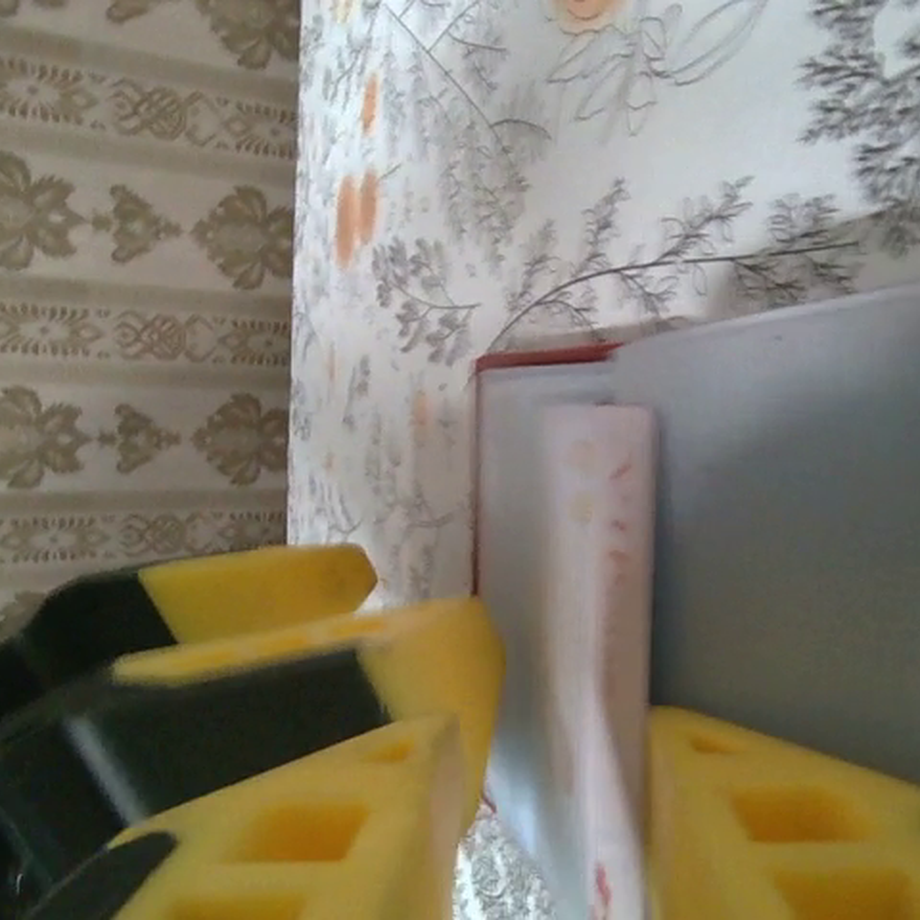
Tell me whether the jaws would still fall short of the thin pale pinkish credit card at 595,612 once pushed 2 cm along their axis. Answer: no
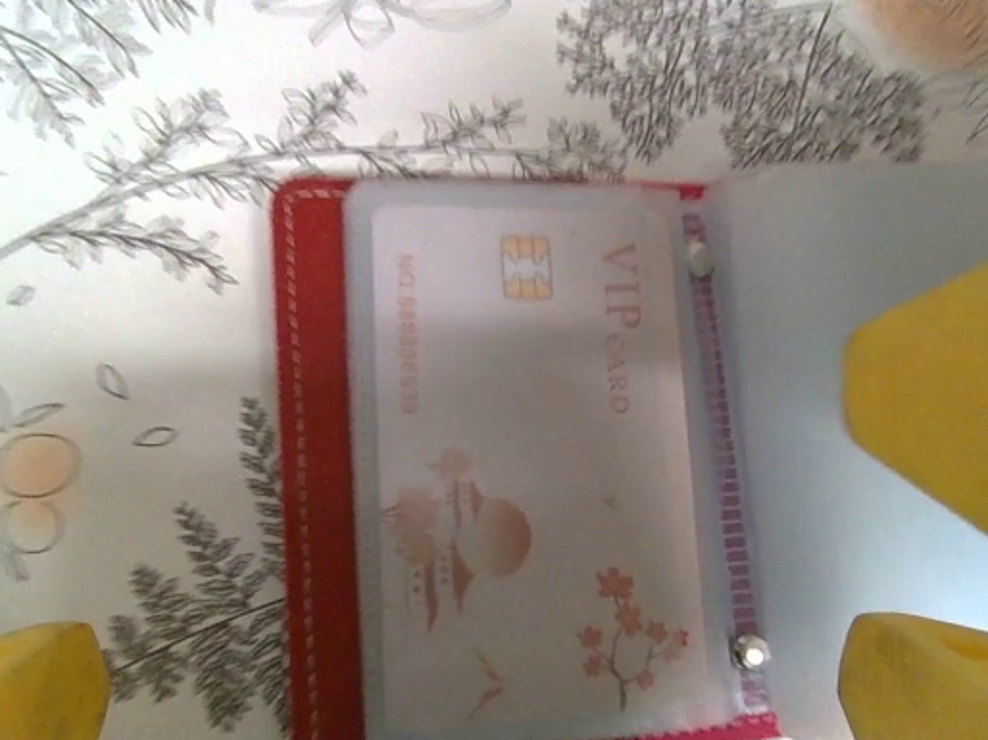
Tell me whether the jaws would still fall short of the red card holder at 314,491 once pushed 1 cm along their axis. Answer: yes
